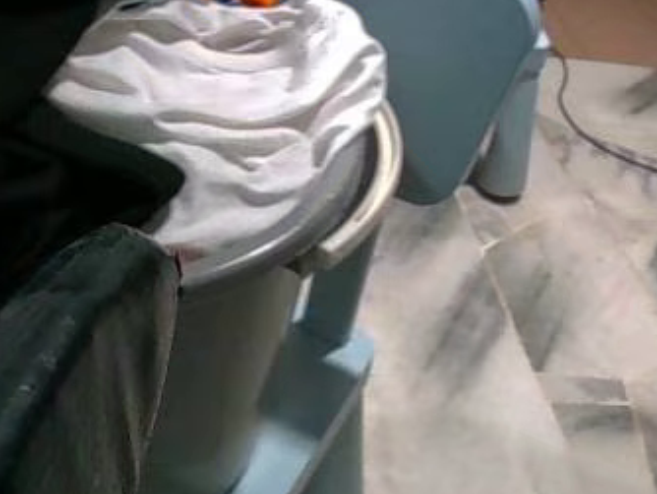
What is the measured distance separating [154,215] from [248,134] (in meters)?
0.076

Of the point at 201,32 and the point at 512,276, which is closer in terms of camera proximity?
the point at 201,32

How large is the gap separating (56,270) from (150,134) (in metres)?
0.318

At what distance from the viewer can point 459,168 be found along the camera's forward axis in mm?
587

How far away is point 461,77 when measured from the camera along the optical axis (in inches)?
22.01

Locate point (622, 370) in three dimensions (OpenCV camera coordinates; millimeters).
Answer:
(419, 177, 1124)

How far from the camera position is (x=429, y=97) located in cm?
57.5

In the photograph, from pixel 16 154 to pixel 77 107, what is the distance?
0.067 meters

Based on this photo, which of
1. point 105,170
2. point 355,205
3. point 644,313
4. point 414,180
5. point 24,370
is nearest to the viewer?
point 24,370

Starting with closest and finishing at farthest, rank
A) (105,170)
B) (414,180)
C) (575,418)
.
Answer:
(105,170) → (414,180) → (575,418)

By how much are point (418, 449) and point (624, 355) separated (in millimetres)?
369

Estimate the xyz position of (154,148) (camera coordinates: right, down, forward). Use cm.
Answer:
(-8.1, -4.6, 38.4)

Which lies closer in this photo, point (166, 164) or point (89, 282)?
point (89, 282)

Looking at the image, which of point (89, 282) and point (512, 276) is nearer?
point (89, 282)

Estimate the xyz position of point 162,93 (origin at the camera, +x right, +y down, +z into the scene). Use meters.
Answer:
(-0.083, -0.076, 0.410)

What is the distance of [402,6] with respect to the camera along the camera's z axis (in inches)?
21.90

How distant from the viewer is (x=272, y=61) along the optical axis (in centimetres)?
47.6

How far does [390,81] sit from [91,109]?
25.7 cm

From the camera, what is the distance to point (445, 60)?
1.831 ft

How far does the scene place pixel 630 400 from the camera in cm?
108.6

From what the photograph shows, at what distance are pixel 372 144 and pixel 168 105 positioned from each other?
12.4 cm

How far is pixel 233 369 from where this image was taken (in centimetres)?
46.4

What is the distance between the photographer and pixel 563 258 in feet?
4.213
